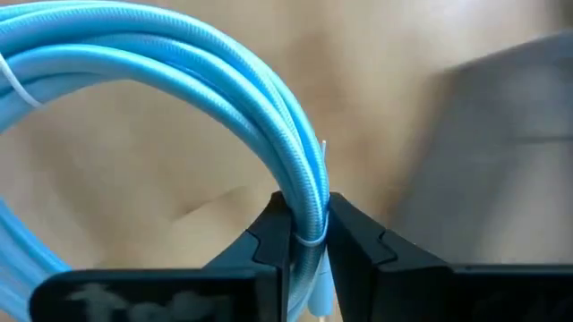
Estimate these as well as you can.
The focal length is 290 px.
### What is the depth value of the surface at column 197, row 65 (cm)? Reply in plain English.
Somewhere near 7.4 centimeters.

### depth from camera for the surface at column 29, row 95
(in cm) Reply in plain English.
I'd estimate 8.0 centimeters.

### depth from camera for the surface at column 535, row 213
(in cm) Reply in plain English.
It's roughly 30.0 centimeters from the lens.

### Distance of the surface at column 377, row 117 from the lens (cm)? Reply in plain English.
The depth is 21.8 centimeters.

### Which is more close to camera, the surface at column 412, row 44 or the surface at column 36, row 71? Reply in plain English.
The surface at column 36, row 71 sits closer.

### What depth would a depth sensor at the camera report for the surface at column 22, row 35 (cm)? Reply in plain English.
7.3 centimeters, roughly.

